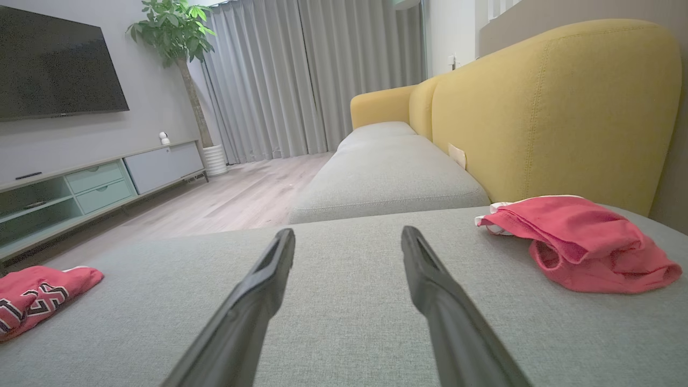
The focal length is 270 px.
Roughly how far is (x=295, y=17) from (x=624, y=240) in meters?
4.074

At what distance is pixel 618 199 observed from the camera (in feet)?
1.801

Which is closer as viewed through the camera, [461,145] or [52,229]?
[461,145]

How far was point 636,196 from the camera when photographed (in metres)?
0.544

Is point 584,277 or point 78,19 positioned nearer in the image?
point 584,277

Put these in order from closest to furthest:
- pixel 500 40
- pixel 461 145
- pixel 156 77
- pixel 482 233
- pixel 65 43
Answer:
pixel 482 233 < pixel 461 145 < pixel 500 40 < pixel 65 43 < pixel 156 77

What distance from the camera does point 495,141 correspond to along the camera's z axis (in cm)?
67.1

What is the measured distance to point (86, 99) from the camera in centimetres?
207.9

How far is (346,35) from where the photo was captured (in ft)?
10.896

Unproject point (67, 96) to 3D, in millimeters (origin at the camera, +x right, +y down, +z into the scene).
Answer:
(-2139, -921, 1937)

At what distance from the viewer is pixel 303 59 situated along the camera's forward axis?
3482 mm

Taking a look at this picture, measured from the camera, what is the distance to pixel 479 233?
0.384 metres

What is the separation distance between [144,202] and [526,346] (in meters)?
3.233

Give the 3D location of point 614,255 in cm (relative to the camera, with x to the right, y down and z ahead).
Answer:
(27.2, 4.1, 25.6)

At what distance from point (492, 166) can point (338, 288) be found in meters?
0.598

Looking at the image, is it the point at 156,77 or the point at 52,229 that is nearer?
the point at 52,229

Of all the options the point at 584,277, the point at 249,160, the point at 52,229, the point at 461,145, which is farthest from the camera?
the point at 249,160

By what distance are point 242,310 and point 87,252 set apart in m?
2.231

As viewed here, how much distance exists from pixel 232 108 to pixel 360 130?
2389 mm

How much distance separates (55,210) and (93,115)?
0.996 m

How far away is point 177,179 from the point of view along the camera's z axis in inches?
103.96

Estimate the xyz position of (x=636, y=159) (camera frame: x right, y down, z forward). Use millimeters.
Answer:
(599, -115, 513)

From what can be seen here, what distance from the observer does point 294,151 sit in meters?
3.985
